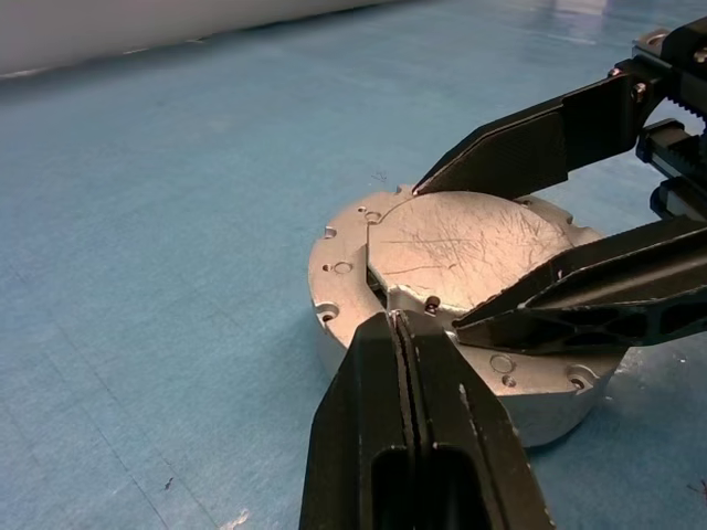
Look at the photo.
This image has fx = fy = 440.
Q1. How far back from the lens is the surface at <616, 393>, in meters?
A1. 0.136 m

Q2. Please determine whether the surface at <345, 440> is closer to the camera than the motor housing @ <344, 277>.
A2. Yes

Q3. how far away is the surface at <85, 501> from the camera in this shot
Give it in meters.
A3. 0.112 m

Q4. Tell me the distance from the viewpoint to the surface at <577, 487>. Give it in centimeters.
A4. 11.5 cm

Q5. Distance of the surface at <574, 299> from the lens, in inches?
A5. 3.7 in

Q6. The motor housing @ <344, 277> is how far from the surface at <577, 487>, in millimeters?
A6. 84 mm

